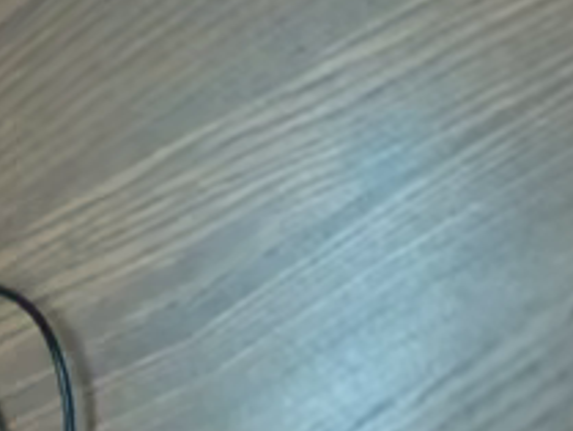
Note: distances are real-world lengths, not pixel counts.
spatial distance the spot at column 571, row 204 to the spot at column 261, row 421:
7 in
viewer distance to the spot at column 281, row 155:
17 in
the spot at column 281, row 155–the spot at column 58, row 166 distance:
5 in
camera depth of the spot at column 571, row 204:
16 in
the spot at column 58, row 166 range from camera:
18 in
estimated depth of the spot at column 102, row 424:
17 in
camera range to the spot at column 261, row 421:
17 in
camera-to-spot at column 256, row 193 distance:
17 in
